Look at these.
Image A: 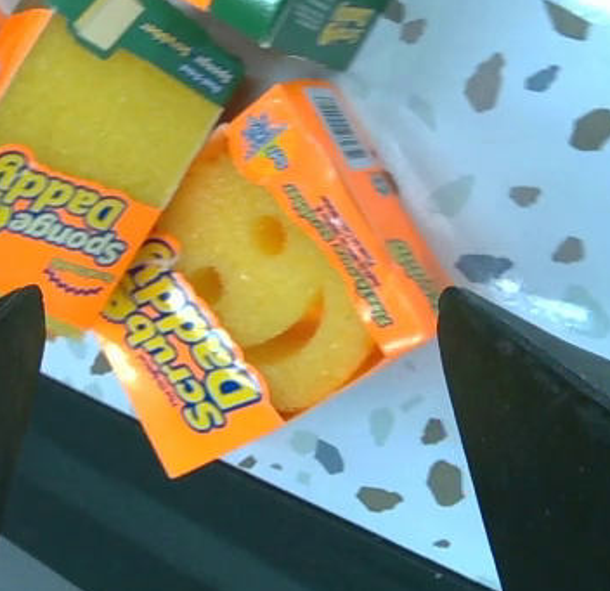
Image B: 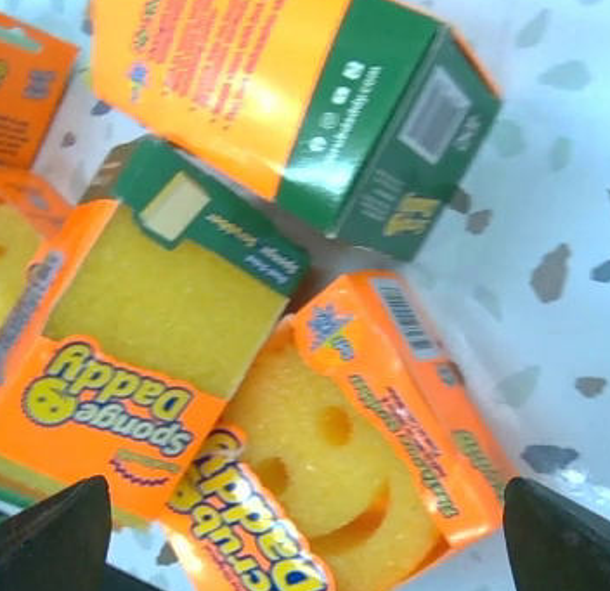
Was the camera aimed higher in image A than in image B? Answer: No
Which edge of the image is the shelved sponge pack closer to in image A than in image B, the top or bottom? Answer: Top
